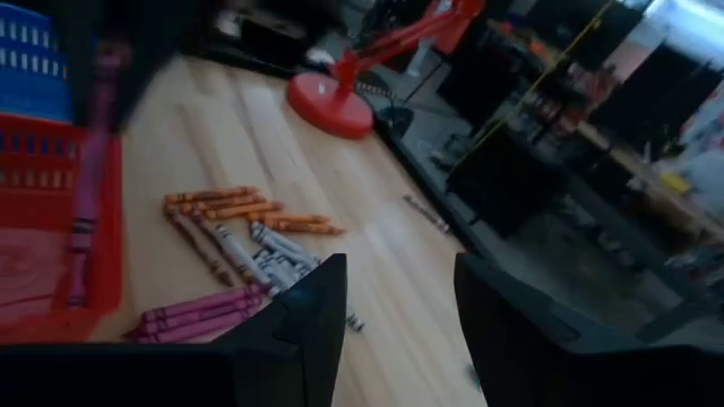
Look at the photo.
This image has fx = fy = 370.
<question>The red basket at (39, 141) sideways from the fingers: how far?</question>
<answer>22.9 cm left, roughly.</answer>
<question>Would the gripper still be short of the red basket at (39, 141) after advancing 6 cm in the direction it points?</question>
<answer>yes</answer>
